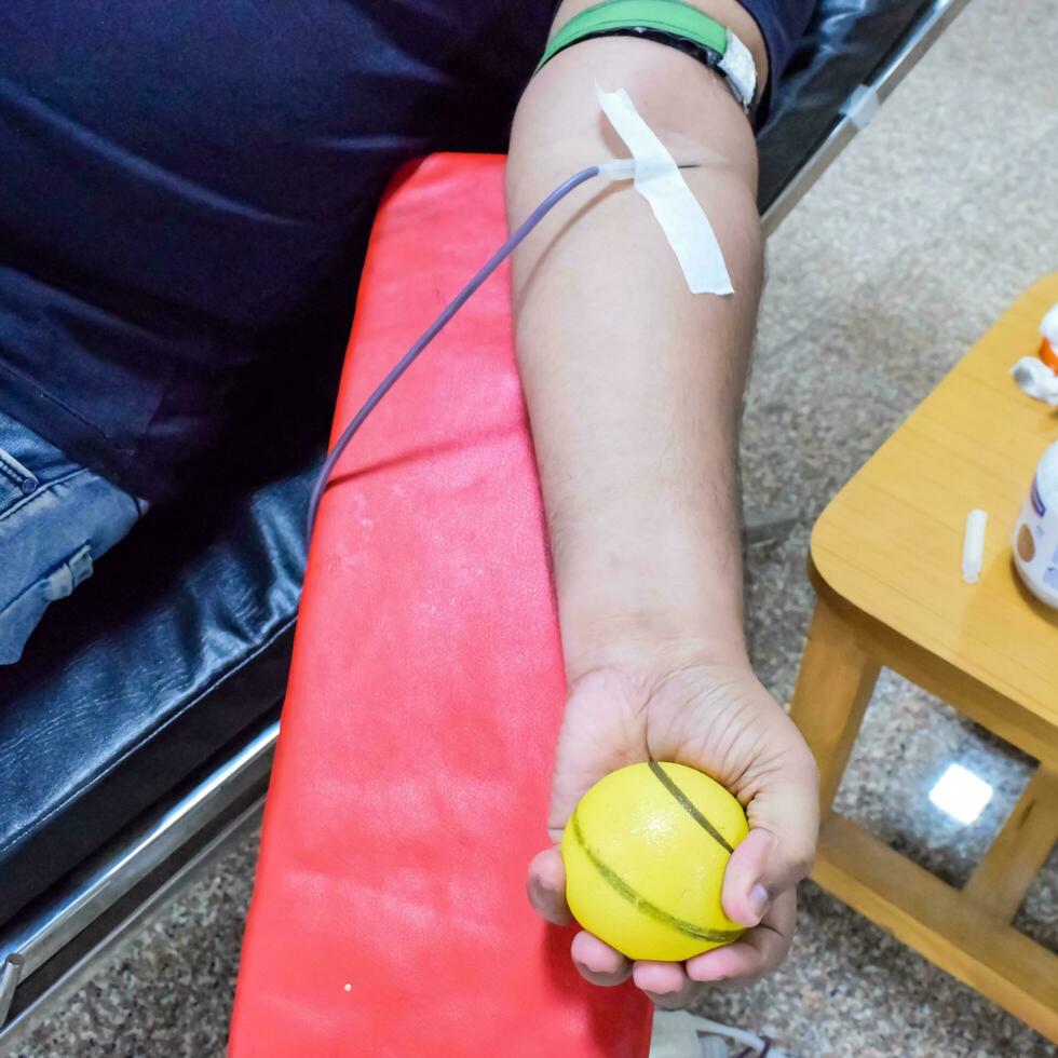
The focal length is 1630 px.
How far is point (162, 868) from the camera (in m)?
0.763
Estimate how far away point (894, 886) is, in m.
0.892
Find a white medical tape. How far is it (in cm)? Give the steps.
Pixel: (668, 198)
Edges: (597, 85), (720, 293)
Size in the image = √((720 - 597)² + (293 - 85)²) = 242 px
Physical size ≈ 9.4 cm
Depth = focal length · physical size / size in the image = 1630 · 9.4 / 242 = 63.3 cm
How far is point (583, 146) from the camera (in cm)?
65.9
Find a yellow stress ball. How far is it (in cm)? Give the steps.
Pixel: (653, 860)
Edges: (651, 958), (653, 761)
Size in the image = √((653 - 651)² + (958 - 761)²) = 197 px
Physical size ≈ 6.4 cm
Depth = focal length · physical size / size in the image = 1630 · 6.4 / 197 = 53.0 cm
